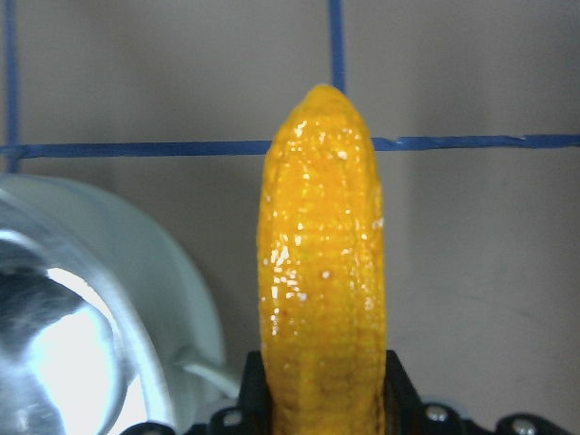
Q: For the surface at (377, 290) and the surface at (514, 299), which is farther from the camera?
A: The surface at (514, 299)
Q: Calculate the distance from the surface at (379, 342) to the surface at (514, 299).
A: Around 0.227 m
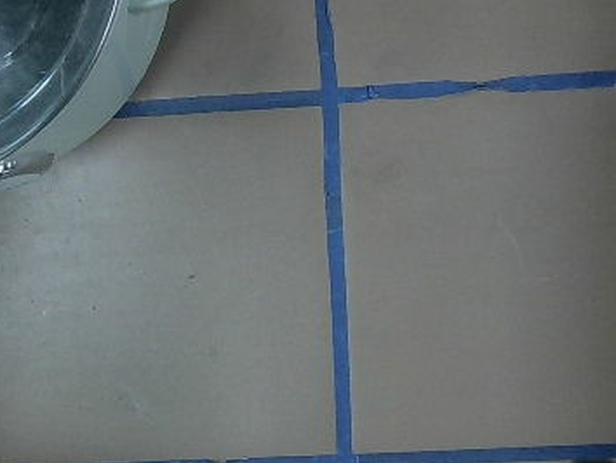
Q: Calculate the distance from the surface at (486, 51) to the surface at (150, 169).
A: Around 0.219 m
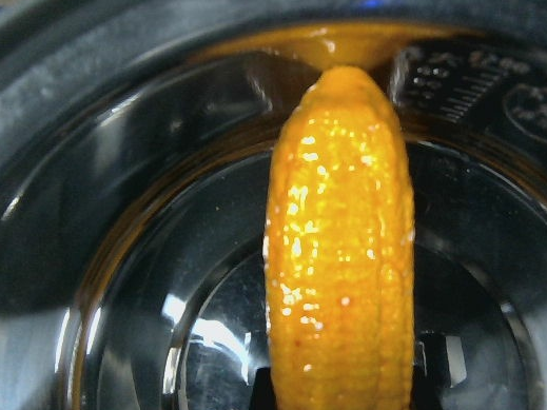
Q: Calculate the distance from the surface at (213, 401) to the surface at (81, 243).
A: Around 0.076 m
